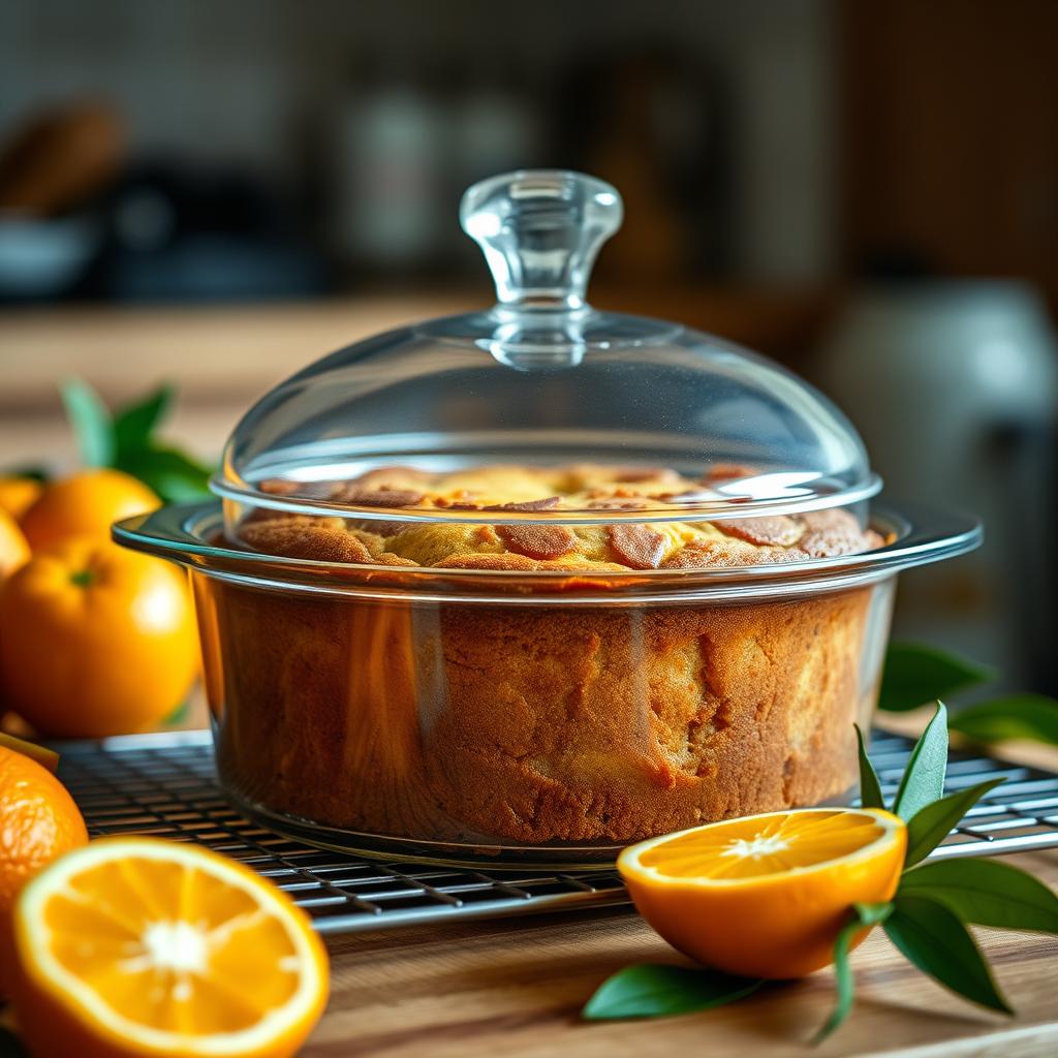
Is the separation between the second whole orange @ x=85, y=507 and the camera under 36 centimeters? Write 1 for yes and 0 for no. 0
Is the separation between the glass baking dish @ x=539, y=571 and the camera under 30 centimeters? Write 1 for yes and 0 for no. 0
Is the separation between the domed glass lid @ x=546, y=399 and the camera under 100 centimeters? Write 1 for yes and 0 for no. 1
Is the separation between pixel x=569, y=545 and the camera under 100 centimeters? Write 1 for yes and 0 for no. 1
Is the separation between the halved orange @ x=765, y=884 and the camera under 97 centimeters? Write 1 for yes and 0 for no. 1
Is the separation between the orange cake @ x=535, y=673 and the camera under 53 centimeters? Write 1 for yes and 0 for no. 0
